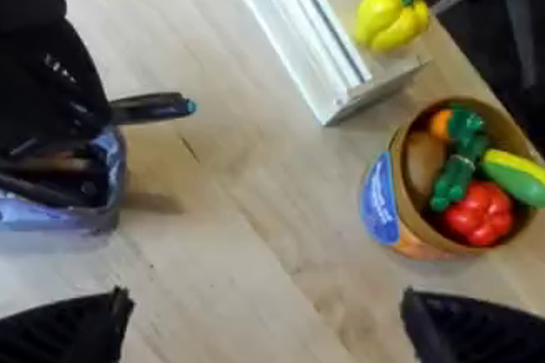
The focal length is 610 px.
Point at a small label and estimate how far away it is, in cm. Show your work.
Position in the image: (377, 192)
Endpoints: (373, 167), (382, 241)
Size in the image = sqrt((382 - 373)^2 + (241 - 167)^2) = 75 px
Physical size: about 6.9 cm
Distance = focal length * physical size / size in the image = 610 * 6.9 / 75 = 56.1 cm
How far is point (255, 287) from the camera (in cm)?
54.3
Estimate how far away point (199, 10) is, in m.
0.576
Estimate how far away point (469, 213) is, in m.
0.502
